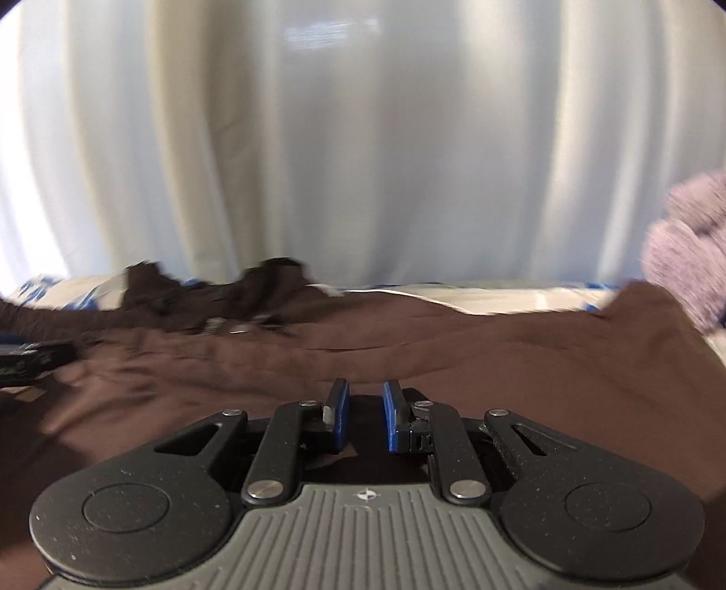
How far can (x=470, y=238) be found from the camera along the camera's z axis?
0.39 metres

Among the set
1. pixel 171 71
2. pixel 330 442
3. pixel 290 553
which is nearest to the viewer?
pixel 290 553

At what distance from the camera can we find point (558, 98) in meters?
0.30

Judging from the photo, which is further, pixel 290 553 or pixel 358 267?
pixel 358 267

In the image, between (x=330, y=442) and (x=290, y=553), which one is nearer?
(x=290, y=553)

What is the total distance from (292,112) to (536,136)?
0.932ft

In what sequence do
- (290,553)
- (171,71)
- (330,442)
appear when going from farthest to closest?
(171,71)
(330,442)
(290,553)

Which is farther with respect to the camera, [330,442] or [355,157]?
[355,157]

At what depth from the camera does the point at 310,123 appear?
0.36m

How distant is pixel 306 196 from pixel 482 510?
389mm

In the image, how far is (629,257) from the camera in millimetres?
353

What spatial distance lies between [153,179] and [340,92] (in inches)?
10.72

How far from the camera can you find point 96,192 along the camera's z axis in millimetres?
386

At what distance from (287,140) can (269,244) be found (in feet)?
0.43

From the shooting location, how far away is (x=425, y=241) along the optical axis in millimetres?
398

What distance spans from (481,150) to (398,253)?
0.16m

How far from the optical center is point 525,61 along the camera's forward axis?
29.2 centimetres

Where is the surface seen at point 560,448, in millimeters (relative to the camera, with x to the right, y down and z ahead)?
(48, 36, 66)

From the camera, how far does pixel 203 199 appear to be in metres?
0.40

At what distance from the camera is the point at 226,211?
40.4cm

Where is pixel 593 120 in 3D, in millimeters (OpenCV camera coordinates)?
(272, -220, 298)

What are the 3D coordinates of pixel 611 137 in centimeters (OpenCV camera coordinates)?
(30.1, -20.4, 30.0)

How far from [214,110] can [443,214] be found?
31.8 cm
